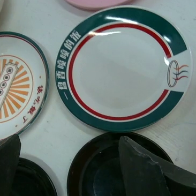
[request] Could you tell me the width of the teal-rimmed plate near [123, 68]? Answer in mm. Answer in a sentence.
[reply] I'd say 194 millimetres.
